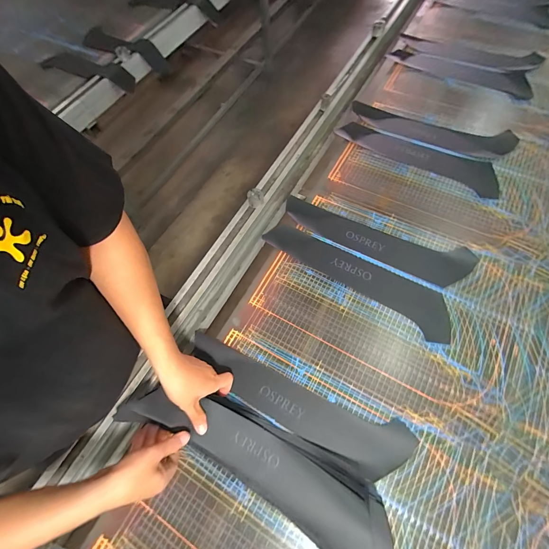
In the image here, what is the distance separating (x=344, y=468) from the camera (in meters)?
0.48

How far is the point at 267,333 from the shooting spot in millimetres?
605

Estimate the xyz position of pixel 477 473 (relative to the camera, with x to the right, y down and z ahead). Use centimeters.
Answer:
(33.4, 32.8, 48.2)

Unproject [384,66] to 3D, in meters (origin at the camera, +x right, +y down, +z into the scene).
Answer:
(0.379, -0.719, 1.011)

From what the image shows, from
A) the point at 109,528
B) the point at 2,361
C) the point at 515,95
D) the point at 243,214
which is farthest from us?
the point at 515,95

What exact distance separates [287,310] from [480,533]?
0.47 meters

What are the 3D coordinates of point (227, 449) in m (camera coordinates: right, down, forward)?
(-0.081, 0.301, 0.505)

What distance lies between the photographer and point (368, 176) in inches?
30.11

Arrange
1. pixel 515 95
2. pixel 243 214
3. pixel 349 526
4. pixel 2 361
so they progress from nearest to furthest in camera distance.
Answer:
pixel 2 361, pixel 349 526, pixel 243 214, pixel 515 95

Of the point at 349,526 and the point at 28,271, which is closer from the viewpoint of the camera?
the point at 28,271

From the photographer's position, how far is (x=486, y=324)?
58.7 cm

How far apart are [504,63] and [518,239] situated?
28.22 inches

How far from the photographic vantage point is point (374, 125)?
834 millimetres

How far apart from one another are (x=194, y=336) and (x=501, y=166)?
87.9 centimetres

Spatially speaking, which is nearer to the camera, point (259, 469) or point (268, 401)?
point (259, 469)

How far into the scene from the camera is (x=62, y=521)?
0.35 m

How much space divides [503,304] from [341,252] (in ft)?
1.12

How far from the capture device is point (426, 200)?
2.392 ft

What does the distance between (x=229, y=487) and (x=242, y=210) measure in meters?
0.55

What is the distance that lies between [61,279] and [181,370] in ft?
0.79

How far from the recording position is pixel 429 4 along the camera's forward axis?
1261 millimetres

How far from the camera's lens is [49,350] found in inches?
11.26

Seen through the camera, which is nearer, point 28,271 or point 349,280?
point 28,271
